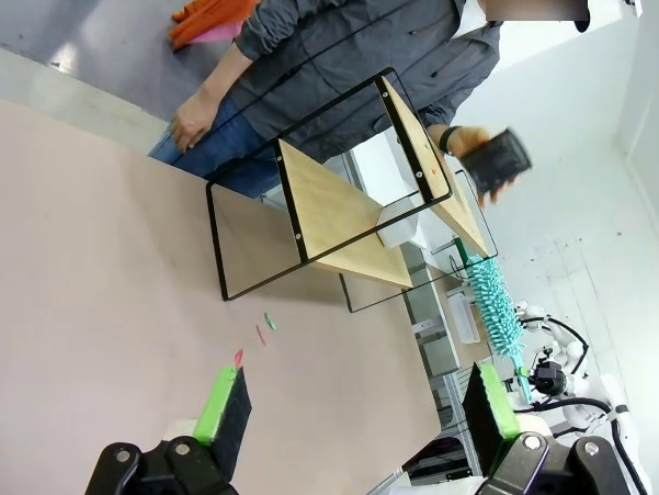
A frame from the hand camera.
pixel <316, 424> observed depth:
65 cm.
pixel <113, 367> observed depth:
39 cm.
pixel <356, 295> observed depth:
102 cm.
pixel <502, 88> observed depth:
265 cm.
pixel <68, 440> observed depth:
30 cm.
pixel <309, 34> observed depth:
64 cm.
